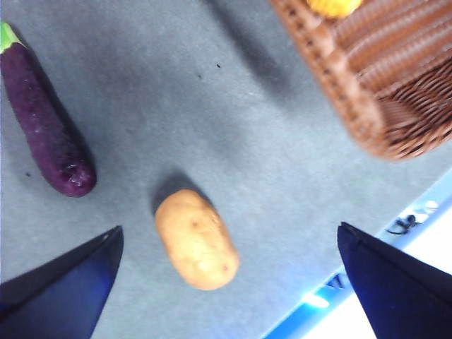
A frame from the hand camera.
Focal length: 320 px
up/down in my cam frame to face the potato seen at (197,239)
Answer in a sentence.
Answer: Nudge it down.
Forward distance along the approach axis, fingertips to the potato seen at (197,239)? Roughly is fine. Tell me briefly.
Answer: Looks like 11 cm.
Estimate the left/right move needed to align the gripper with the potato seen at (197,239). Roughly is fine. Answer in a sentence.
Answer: It's 3 cm to the left.
